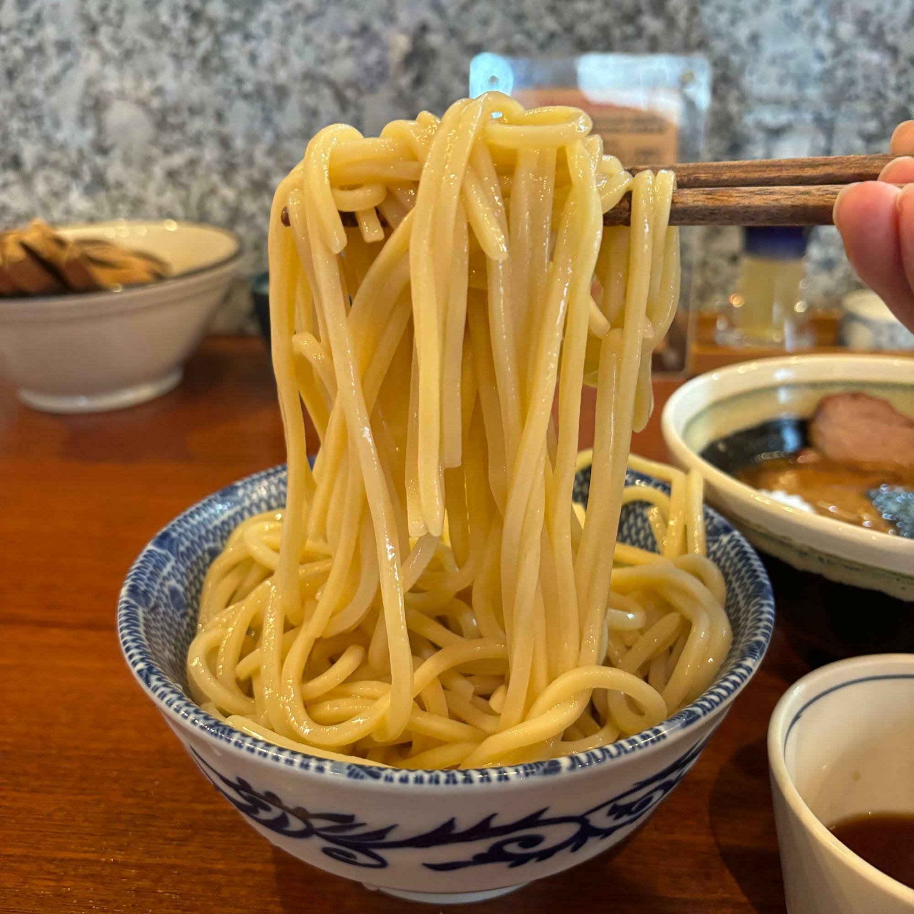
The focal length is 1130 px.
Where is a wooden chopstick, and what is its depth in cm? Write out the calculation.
Location: (754, 189)
Opposite edges: (283, 212), (877, 175)
Size in pixels = √((877 − 283)² + (212 − 175)²) = 595 px
True size ≈ 14.8 cm
Depth = focal length × true size / size in pixels = 1130 × 14.8 / 595 = 28.1 cm
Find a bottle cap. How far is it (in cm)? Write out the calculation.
Location: (776, 241)
Opposite edges: (743, 240), (808, 241)
Size in pixels = √((808 − 743)² + (241 − 240)²) = 65 px
True size ≈ 3.5 cm
Depth = focal length × true size / size in pixels = 1130 × 3.5 / 65 = 60.8 cm
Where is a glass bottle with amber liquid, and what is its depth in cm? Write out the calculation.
Location: (768, 289)
Opposite edges: (758, 345), (780, 225)
Size in pixels = √((780 − 758)² + (345 − 225)²) = 122 px
True size ≈ 6.9 cm
Depth = focal length × true size / size in pixels = 1130 × 6.9 / 122 = 63.9 cm
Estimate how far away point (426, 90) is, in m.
0.632
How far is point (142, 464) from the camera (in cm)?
51.5
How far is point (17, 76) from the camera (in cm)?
63.9
